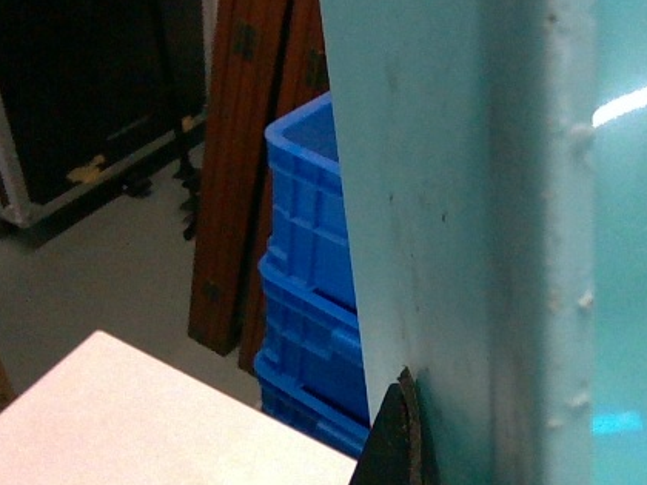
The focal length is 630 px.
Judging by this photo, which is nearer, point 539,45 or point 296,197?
point 539,45

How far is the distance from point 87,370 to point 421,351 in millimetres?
573

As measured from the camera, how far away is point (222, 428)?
1.863 feet

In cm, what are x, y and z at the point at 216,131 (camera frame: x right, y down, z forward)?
(-19.8, -20.7, 120.1)

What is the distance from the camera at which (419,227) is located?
8.8 centimetres

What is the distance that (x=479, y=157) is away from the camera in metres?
0.065

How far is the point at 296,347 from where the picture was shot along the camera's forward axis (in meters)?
0.688

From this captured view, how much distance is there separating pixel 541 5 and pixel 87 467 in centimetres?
56.6

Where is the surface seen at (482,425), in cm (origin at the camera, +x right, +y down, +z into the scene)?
(1.8, 2.1, 6.8)

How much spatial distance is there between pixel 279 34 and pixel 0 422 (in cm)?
72.2

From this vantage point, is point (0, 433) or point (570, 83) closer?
point (570, 83)

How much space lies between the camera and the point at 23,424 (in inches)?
21.88

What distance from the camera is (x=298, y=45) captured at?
1.021 m

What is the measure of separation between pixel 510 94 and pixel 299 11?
3.284 ft

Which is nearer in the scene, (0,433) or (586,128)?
(586,128)

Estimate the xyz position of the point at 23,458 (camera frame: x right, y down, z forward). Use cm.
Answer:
(-24.9, 18.1, 53.1)

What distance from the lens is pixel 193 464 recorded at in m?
0.540

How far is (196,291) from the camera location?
1392mm

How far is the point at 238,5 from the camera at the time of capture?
1074mm

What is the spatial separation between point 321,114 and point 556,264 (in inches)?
22.96

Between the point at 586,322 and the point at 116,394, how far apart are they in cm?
58.9
